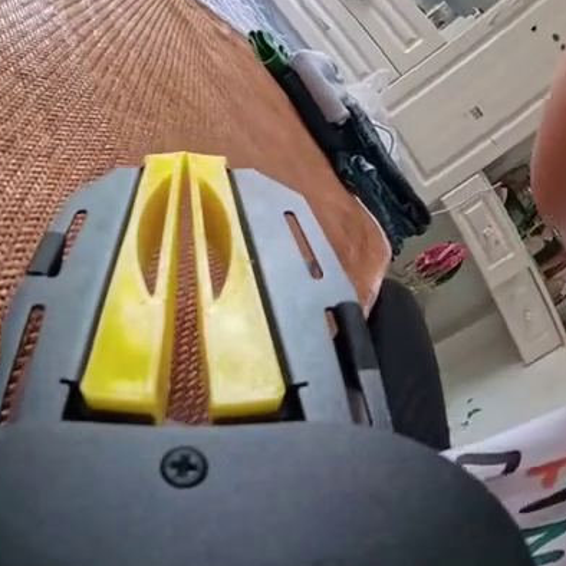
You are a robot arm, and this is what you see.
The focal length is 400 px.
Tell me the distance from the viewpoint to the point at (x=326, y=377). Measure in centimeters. Roughly 7.5 cm
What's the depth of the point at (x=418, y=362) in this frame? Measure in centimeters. Roughly 70.7 cm
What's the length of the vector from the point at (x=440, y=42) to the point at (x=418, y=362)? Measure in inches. Roughly 64.8 in
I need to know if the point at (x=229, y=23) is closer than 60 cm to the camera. No
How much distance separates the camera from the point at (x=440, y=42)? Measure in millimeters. Roughly 1653 mm
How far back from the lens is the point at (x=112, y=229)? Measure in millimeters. Roughly 87 mm
